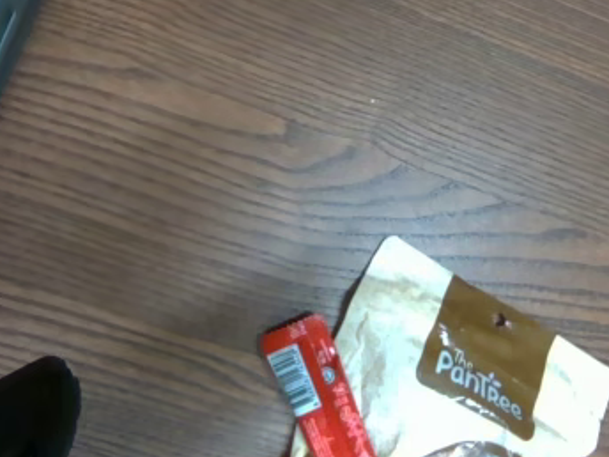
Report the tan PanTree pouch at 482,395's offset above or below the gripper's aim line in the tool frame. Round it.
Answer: Just 15 centimeters down.
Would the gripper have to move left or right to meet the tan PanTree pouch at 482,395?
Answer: right
